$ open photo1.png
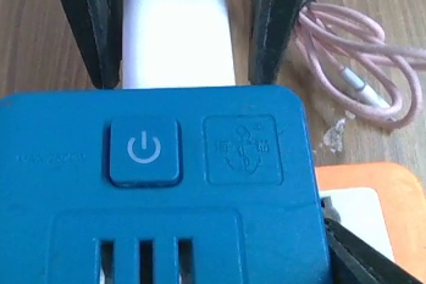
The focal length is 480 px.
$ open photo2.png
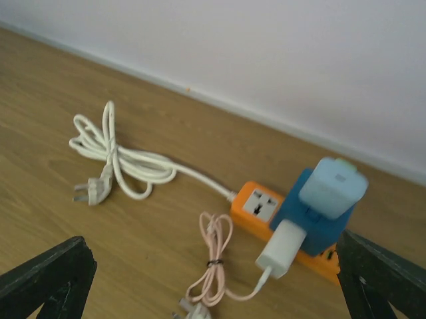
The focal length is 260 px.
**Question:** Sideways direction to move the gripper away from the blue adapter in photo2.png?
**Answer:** left

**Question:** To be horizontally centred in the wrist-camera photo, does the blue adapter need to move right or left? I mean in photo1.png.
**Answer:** right

